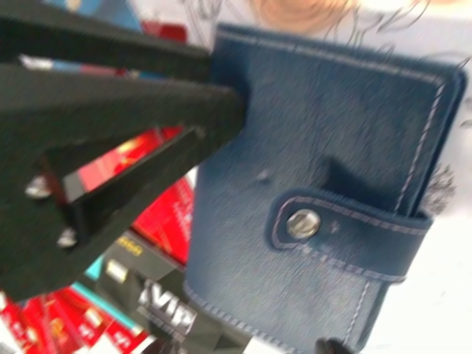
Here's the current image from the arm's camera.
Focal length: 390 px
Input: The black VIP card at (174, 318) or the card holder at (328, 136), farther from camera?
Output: the black VIP card
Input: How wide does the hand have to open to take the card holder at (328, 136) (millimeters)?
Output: around 79 millimeters
